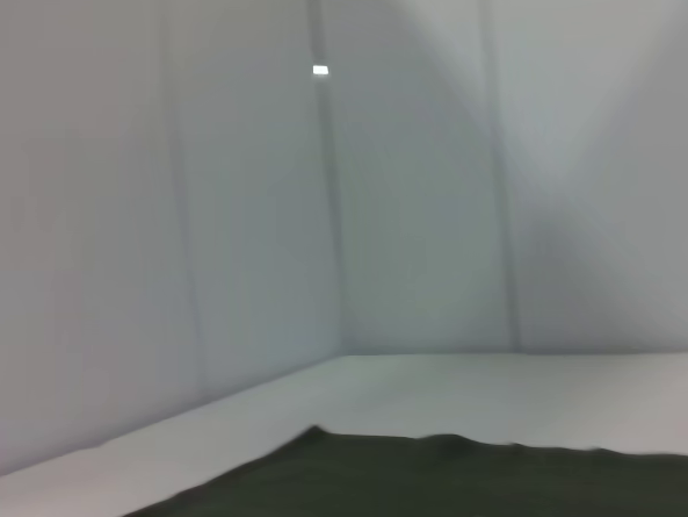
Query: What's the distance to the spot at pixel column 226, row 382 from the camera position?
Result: Estimated at 1.24 m.
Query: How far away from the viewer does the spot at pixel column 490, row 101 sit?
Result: Maybe 1.19 m.
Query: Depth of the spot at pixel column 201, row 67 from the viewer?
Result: Its depth is about 1.22 m.
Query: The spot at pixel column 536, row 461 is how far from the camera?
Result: Somewhere near 0.67 m.
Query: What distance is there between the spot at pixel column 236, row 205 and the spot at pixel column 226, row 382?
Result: I get 0.32 m.
